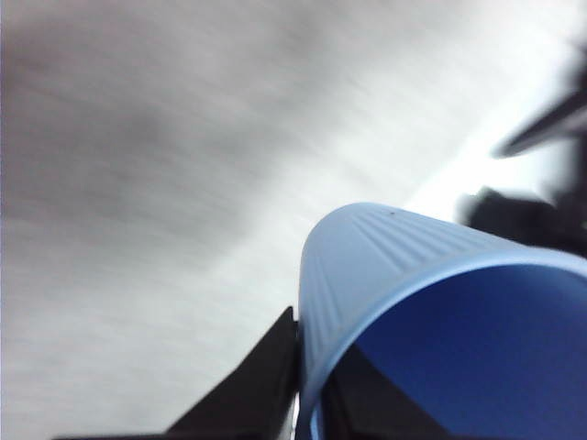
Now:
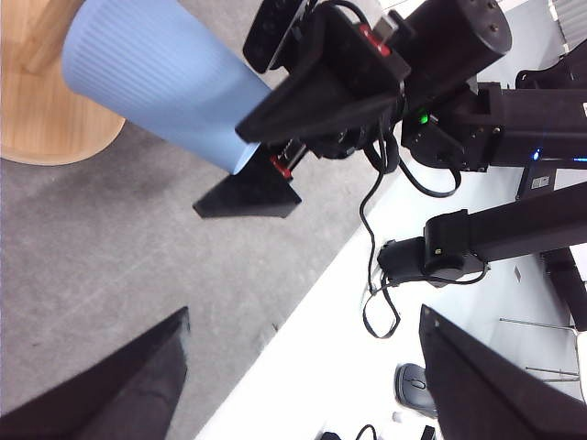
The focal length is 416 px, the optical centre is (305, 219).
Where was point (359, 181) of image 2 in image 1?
[468, 85]
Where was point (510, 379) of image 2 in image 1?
on the gripper
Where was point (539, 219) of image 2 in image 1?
out of view
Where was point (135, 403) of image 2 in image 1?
on the gripper
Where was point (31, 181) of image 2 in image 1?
out of view
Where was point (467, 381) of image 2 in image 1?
on the gripper
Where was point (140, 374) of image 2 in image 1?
on the gripper
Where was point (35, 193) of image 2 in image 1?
out of view
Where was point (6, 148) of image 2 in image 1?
out of view
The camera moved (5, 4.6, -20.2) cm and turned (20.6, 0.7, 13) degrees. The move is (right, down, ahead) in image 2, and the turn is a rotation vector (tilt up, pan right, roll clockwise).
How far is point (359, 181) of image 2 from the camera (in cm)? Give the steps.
Same point in image 1: (468, 85)
Lens distortion: small
Corrected for the turn = (468, 85) rotated by (-20.6, -0.7, -13) degrees = (437, 208)
Shift in x = 437 - 359 = 78 px
Pixels from centre = 437 - 305 = 132 px
Depth = (focal length * move right - pixels from centre * move ahead) / shift = (416 * 5 - 132 * (-20.2)) / 78 = (2080 - (-2666.4)) / 78 = 4746.4 / 78 = 60.9 cm
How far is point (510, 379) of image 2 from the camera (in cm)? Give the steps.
Same point in image 1: it moves with the camera, so can't triangulate
Depth by eye ≈ 8.6 cm
